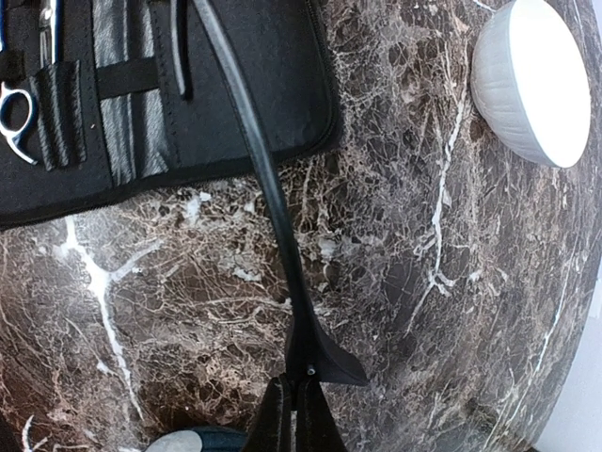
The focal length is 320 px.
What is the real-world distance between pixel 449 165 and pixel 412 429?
0.237m

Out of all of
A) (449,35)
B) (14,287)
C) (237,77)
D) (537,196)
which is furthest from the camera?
(537,196)

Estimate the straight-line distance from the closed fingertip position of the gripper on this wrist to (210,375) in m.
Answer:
0.109

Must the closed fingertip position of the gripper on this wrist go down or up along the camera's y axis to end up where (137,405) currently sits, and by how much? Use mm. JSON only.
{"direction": "down", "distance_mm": 64}

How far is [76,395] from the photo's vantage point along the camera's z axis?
0.158 meters

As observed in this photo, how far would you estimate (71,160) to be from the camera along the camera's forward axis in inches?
5.26

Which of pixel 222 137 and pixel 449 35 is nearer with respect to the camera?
pixel 222 137

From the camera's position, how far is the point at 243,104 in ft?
0.216

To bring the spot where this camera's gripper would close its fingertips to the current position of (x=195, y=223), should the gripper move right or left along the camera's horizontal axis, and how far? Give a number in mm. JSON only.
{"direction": "left", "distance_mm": 52}

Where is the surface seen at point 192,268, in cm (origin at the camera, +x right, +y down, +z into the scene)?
(-5.4, 2.3, 16.8)

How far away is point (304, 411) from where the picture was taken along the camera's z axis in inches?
2.83

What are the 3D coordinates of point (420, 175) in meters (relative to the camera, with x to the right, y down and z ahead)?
(0.085, -0.034, 0.200)

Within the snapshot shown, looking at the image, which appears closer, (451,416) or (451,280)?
(451,280)

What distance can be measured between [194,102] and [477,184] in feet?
0.669

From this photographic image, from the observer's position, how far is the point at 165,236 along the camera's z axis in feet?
0.530

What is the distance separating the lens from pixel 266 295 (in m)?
0.183

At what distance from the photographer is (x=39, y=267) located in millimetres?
142

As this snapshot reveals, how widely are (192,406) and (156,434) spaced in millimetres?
39

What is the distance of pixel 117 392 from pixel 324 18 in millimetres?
263

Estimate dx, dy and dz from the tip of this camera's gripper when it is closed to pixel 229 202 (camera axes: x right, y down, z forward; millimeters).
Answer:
(-34, -65, 75)

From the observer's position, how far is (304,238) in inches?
7.23

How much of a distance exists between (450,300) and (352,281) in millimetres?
94

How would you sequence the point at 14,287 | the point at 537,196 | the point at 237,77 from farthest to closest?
the point at 537,196
the point at 14,287
the point at 237,77

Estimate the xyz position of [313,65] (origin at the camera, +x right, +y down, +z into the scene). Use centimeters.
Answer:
(1.2, -8.9, 16.3)

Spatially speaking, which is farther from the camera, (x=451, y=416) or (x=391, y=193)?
(x=451, y=416)

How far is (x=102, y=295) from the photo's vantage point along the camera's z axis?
15.6 cm

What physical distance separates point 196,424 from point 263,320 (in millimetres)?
92
